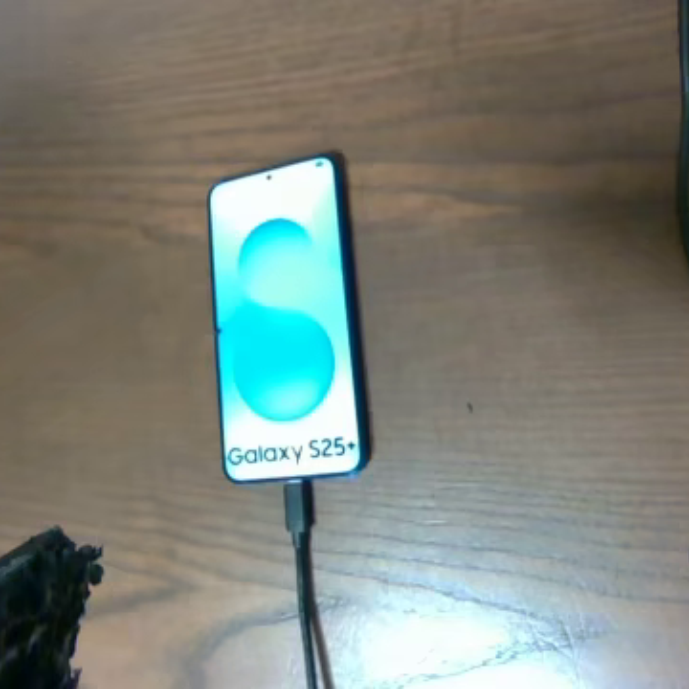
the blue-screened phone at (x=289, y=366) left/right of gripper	left
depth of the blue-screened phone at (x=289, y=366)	11.7 inches
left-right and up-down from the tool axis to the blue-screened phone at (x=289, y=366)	left 1.5 inches; down 2.5 inches
